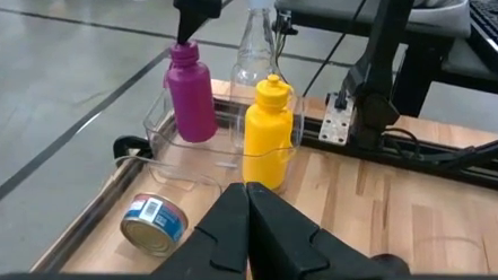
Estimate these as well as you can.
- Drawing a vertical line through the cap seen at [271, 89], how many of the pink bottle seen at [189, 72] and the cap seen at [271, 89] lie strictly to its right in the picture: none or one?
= none
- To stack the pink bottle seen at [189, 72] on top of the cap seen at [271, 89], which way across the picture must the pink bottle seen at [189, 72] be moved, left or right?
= right
